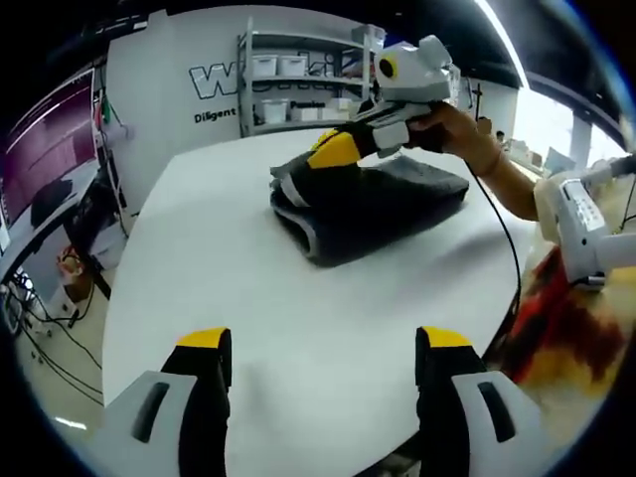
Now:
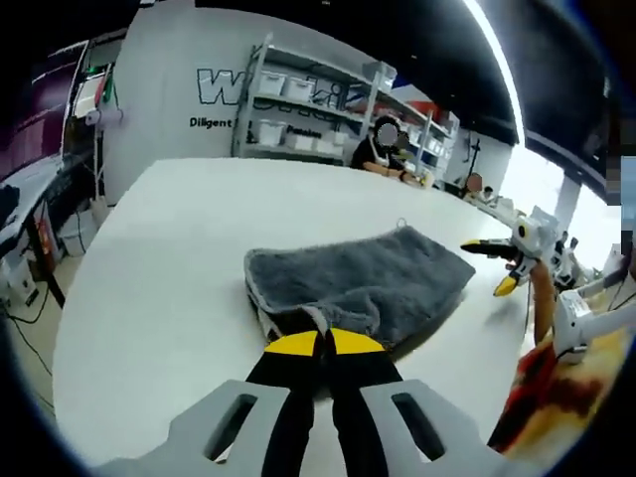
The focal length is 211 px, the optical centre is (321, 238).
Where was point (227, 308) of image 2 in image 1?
[258, 224]
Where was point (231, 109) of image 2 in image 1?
[231, 98]
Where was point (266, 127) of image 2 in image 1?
[270, 107]
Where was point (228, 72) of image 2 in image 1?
[219, 65]
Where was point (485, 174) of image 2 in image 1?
[494, 119]
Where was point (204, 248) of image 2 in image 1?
[235, 196]
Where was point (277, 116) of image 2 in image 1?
[278, 95]
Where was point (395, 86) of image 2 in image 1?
[386, 46]
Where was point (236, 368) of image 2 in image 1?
[267, 256]
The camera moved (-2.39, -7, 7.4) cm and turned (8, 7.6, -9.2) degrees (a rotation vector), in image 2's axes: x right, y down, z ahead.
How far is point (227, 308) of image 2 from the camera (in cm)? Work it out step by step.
In image 1: (258, 224)
Lens distortion: too large to triangulate
Depth by eye ≈ 19.5 cm
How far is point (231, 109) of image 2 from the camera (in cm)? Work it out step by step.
In image 1: (231, 98)
Lens distortion: too large to triangulate
Depth by eye ≈ 202.9 cm
